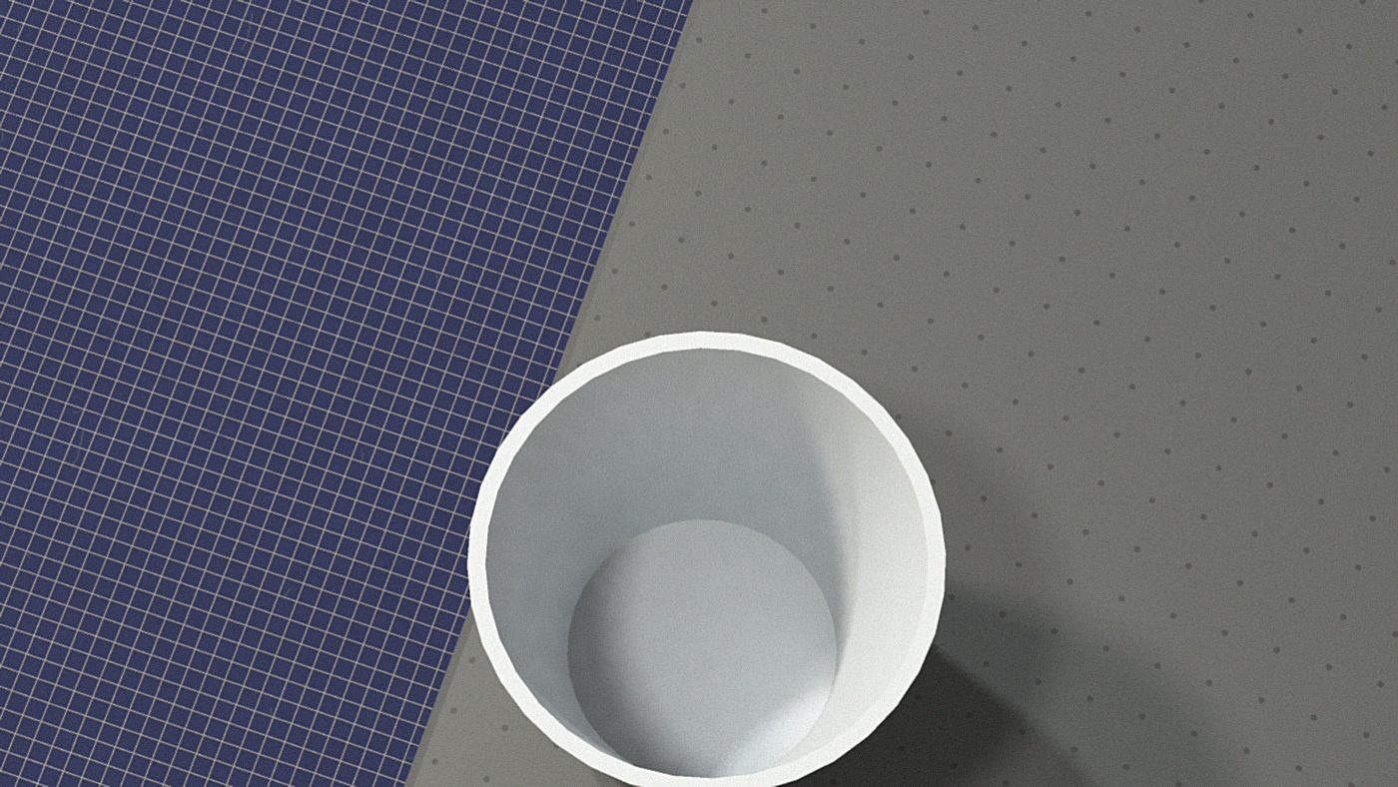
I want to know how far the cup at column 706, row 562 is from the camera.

68.7cm

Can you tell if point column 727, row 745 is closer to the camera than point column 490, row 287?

yes

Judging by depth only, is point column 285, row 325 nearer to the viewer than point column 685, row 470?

no

